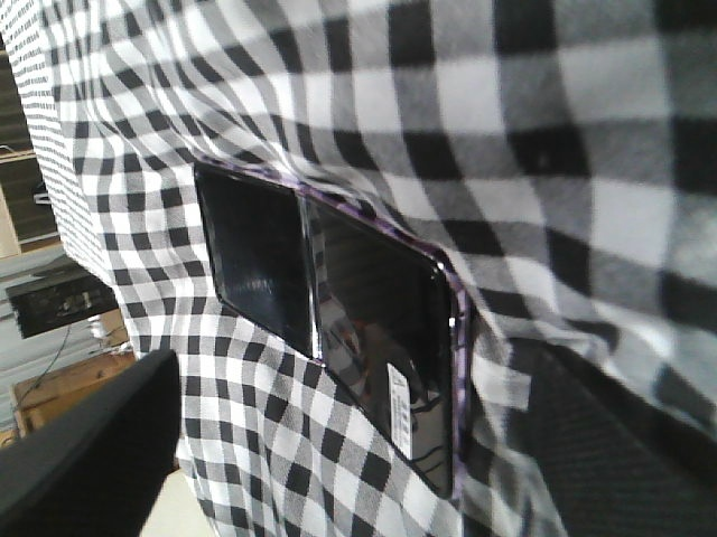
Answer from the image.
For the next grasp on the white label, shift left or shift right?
right
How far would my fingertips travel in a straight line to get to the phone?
57 millimetres
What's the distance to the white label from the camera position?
166 millimetres
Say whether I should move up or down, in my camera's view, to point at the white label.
down
